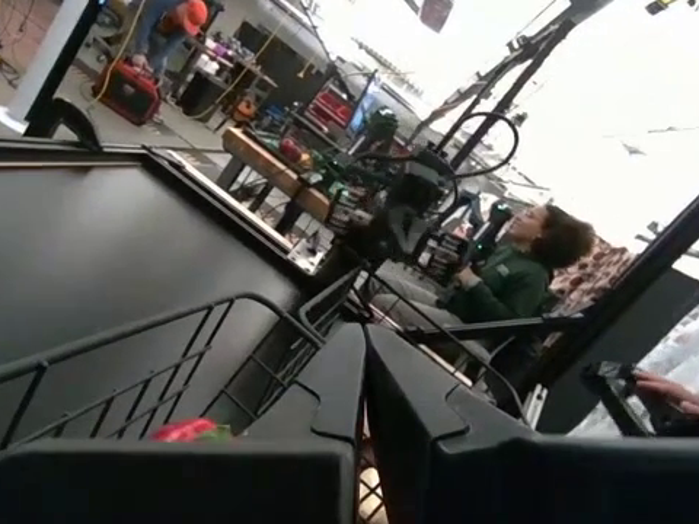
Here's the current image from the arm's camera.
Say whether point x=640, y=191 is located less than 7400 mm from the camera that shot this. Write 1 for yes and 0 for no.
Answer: 1
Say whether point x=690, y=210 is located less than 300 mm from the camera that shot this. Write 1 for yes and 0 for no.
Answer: 0
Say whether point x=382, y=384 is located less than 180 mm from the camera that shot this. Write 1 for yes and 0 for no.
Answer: 1
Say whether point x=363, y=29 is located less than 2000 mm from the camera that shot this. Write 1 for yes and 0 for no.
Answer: 0
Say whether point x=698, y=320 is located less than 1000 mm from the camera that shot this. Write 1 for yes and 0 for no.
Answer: 0
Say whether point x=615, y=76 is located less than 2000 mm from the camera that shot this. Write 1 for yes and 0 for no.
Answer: 0
